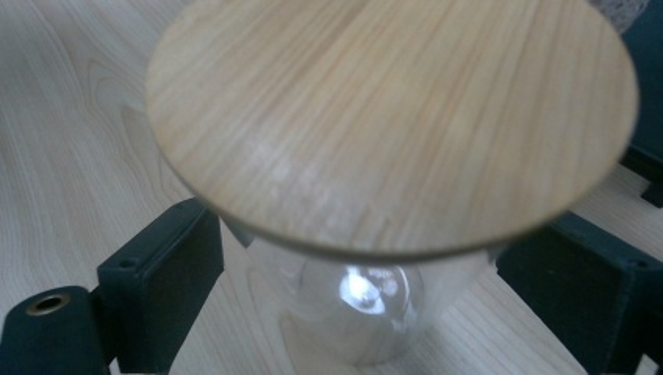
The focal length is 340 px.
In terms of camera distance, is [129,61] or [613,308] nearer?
[613,308]

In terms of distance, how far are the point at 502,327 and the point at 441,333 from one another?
2.6cm

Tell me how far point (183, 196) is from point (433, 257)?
7.29 inches

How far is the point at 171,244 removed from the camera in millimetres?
66

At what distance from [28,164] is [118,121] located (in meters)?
0.058

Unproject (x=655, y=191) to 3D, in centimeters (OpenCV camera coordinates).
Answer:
(16.0, 0.2, 16.7)

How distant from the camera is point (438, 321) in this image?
14.7 centimetres

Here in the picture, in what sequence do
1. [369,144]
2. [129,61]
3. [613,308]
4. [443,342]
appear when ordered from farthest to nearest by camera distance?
[129,61], [443,342], [613,308], [369,144]

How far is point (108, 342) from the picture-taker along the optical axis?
0.193 ft

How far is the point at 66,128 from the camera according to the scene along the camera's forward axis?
0.751 ft

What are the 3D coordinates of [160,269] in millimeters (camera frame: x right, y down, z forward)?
(-31, 15, 61)

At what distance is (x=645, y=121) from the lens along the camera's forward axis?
181mm

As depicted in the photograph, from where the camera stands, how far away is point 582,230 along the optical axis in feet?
0.231

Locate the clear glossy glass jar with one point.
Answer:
(352,311)

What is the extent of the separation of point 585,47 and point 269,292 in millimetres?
147

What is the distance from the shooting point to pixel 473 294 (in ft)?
0.500

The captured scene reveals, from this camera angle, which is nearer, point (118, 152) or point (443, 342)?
point (443, 342)

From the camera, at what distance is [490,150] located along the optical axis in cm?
3.8
